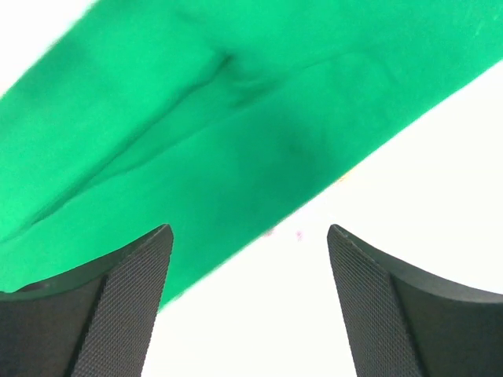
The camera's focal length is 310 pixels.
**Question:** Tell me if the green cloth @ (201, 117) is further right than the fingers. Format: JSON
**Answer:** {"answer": false}

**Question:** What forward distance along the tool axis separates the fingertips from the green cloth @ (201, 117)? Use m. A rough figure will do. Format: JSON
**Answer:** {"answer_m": 0.12}

